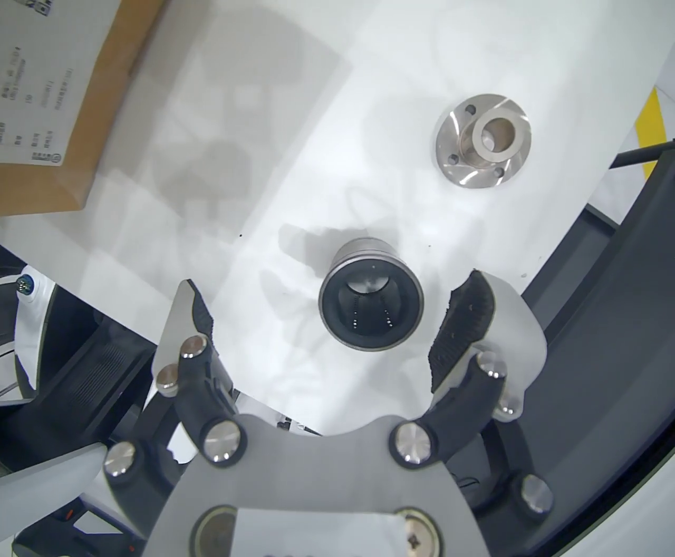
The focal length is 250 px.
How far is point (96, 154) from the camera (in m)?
0.19
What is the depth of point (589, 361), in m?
0.40
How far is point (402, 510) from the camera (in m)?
0.05
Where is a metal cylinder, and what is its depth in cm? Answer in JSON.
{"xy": [479, 132], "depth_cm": 13.4}
